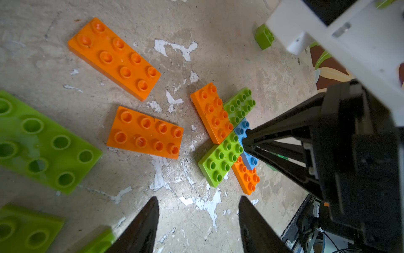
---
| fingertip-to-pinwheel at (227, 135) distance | 9.5cm |
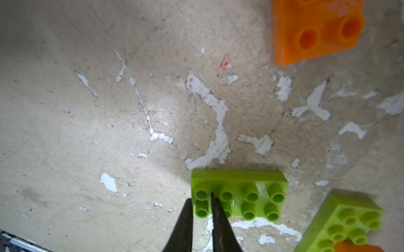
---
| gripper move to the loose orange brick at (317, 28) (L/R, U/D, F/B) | right by 4.7cm, up by 9.5cm and forward by 0.7cm |
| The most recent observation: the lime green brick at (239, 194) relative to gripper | right by 2.5cm, up by 0.7cm and forward by 0.3cm |
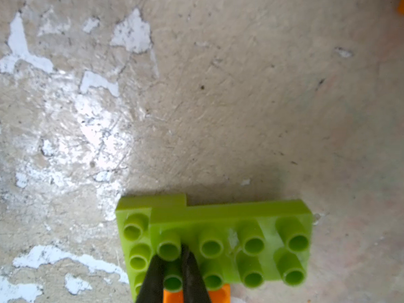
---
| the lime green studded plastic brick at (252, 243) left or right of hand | right |
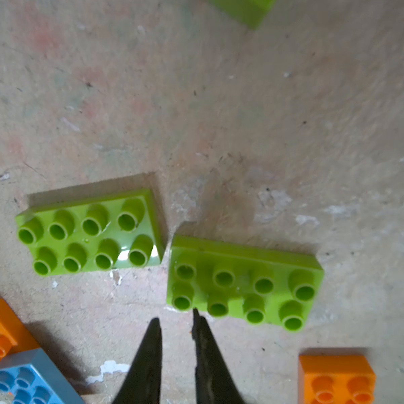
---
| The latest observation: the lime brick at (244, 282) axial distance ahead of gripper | 1.0cm |
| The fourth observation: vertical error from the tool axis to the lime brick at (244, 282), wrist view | up by 1.6cm |
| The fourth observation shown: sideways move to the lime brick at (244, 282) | right by 2.8cm |
